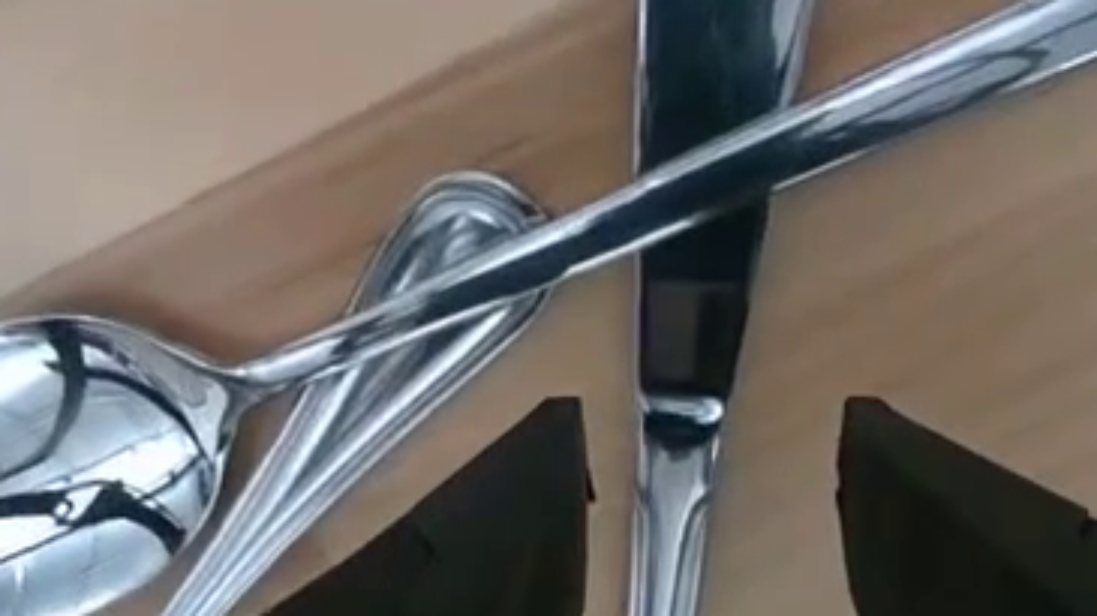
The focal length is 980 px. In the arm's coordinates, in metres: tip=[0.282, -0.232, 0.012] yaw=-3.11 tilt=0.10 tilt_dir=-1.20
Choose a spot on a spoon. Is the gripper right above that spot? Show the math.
Spoon: pixel (551, 235)
Going straight down, the gripper lands at: (698, 387)
Error right in the picture ≈ -0.018 m
Error up in the picture ≈ 0.020 m
Picture right, in the arm's axes = (cos(yaw), sin(yaw)) = (cos(-3.11), sin(-3.11)) = (-1.000, -0.032)
Picture up, in the arm's axes = (-sin(yaw), cos(yaw)) = (0.032, -1.000)
Move = error right * picture right + error up * picture up = -0.018 * (-1.000, -0.032) + 0.020 * (0.032, -1.000) = (0.019, -0.019) m
Goal = tip + move = (0.282, -0.232) + (0.019, -0.019) = (0.301, -0.251) m
Length of the move = sqrt(0.019^2 + (-0.019)^2) = 0.027 m
Lined up (within 0.02 m)? 0.027 >= 0.02, so no
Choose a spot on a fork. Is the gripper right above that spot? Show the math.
Fork: pixel (323, 440)
Going straight down, the gripper lands at: (698, 387)
Error right in the picture ≈ -0.049 m
Error up in the picture ≈ -0.007 m
Picture right, in the arm's axes = (cos(yaw), sin(yaw)) = (cos(-3.11), sin(-3.11)) = (-1.000, -0.032)
Picture up, in the arm's axes = (-sin(yaw), cos(yaw)) = (0.032, -1.000)
Move = error right * picture right + error up * picture up = -0.049 * (-1.000, -0.032) + (-0.007) * (0.032, -1.000) = (0.049, 0.009) m
Goal = tip + move = (0.282, -0.232) + (0.049, 0.009) = (0.331, -0.223) m
Length of the move = sqrt(0.049^2 + 0.009^2) = 0.050 m
Lined up (within 0.02 m)? 0.050 >= 0.02, so no
